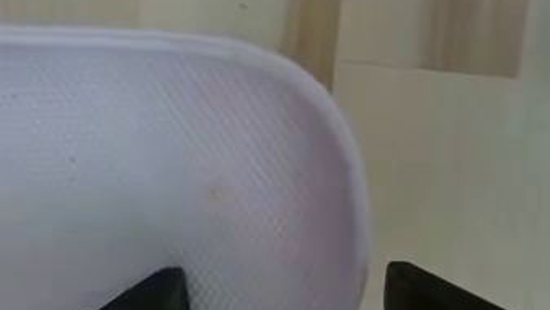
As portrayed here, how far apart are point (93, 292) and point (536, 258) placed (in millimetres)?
95

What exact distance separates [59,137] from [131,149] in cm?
1.4

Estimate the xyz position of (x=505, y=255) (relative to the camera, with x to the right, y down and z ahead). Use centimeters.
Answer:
(5.0, 2.2, 11.8)

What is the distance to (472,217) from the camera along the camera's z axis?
11.6cm

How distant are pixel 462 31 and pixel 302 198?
0.156 feet

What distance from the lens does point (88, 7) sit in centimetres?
10.1

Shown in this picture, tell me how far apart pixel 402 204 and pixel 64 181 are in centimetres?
6.9

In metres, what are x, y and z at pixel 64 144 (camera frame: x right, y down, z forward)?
(-0.040, -0.002, 0.098)

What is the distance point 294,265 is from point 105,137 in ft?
0.15

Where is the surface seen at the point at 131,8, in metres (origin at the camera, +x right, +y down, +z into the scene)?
(-0.028, -0.028, 0.102)

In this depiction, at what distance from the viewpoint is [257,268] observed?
0.10 meters

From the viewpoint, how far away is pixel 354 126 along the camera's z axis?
109mm

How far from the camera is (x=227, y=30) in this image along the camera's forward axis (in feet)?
0.34

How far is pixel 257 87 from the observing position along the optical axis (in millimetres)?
101

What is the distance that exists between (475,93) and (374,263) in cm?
4.1

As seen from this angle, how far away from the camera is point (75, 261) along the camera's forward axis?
10.0 centimetres

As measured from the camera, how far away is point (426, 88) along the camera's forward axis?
0.11 meters

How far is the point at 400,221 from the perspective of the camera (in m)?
0.11
